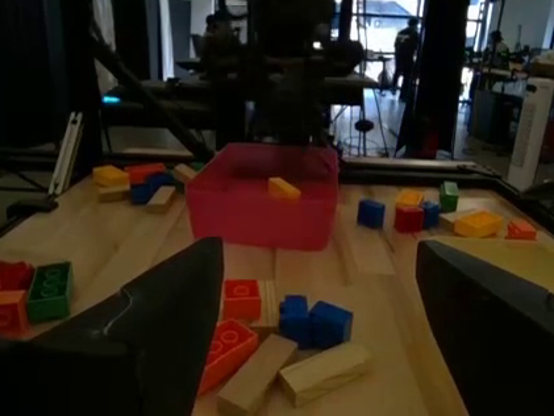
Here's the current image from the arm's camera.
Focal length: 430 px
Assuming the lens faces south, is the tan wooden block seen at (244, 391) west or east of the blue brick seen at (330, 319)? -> east
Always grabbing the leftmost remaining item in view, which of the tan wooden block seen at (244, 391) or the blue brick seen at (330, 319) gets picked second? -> the blue brick
